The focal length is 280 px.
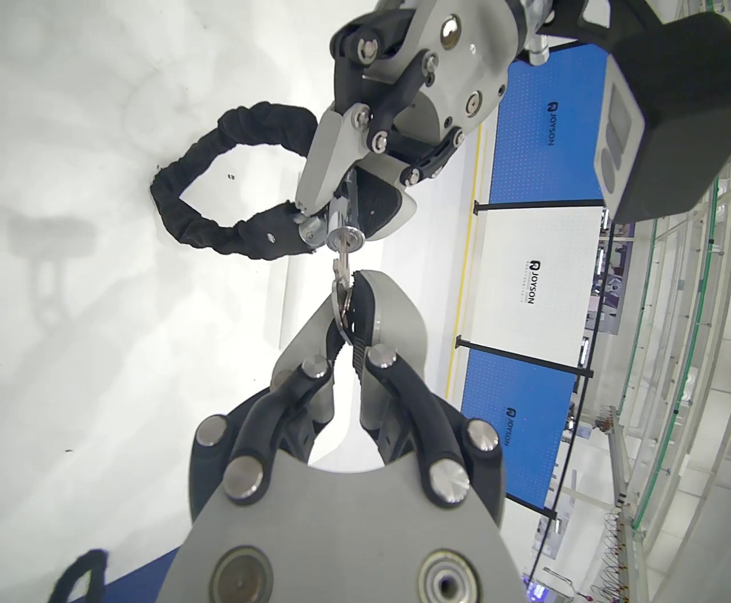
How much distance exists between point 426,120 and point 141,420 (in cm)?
42.4

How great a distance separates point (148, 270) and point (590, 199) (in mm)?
3237

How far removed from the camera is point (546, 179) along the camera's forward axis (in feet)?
8.28

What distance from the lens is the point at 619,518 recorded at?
262.8 cm

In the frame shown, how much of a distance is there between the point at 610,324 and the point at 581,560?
3.12 meters

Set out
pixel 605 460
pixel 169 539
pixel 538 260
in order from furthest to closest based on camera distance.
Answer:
pixel 605 460
pixel 538 260
pixel 169 539

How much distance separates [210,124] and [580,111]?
3.15m

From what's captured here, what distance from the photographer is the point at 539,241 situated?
8.918 ft

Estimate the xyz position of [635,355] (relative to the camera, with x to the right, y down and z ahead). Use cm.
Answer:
(313.5, 75.0, 281.4)

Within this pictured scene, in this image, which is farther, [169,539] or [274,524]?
[169,539]

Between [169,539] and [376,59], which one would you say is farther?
[169,539]

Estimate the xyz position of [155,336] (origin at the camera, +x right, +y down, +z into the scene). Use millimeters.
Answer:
(-241, 57, 320)

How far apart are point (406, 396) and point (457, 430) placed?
0.02 m

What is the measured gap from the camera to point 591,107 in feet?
7.05

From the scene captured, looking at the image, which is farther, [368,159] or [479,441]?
[368,159]

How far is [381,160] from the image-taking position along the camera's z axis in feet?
0.48

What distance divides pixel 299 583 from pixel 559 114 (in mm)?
3354

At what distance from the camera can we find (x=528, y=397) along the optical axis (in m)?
2.89

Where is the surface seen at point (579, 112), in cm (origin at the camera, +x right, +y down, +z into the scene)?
(196.5, -155.1, 221.3)

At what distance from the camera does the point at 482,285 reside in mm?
3083

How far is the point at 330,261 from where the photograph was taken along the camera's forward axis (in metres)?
0.48

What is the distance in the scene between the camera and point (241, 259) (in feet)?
1.28

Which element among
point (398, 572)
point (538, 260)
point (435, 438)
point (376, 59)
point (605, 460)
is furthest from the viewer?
point (605, 460)
